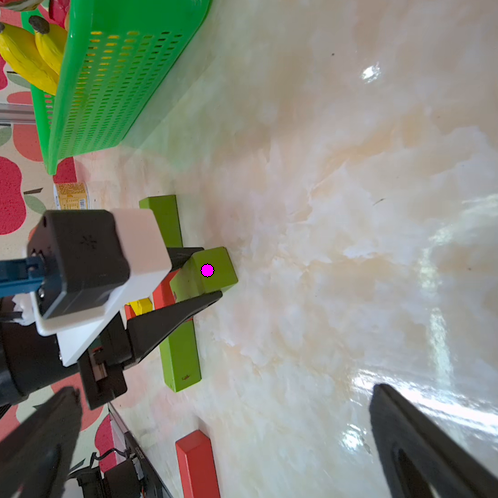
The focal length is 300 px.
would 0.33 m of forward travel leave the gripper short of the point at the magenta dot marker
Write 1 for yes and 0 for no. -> 0
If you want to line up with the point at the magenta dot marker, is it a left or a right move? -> left
